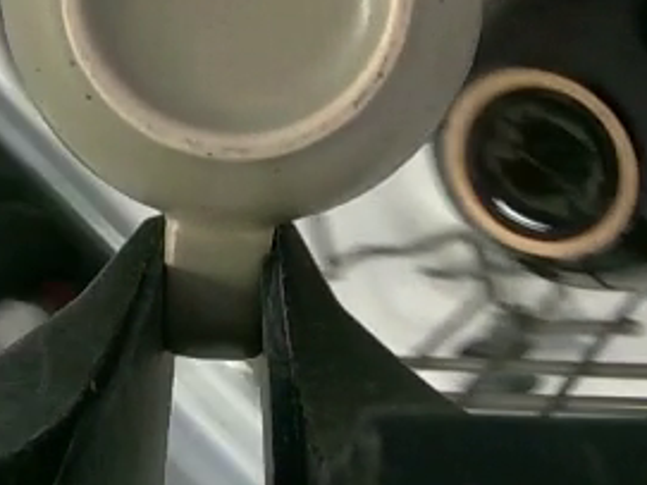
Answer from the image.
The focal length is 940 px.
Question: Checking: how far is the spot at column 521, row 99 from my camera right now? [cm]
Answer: approximately 25.1 cm

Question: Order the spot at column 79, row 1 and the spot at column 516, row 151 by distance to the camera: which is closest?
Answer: the spot at column 79, row 1

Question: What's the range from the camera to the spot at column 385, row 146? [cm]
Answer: approximately 11.6 cm

